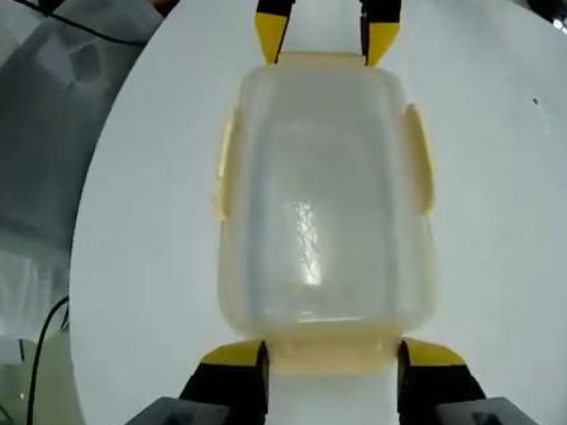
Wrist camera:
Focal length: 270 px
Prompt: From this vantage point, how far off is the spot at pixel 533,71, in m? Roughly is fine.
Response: It's 0.25 m away.

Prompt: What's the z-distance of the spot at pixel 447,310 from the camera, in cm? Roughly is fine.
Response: Maybe 17 cm.

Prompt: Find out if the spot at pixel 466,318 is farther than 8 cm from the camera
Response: yes

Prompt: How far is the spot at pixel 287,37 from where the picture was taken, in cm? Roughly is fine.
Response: The depth is 28 cm.

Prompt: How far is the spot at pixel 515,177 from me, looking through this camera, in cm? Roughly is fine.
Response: Approximately 20 cm.

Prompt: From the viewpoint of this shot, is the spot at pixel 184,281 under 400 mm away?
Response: yes

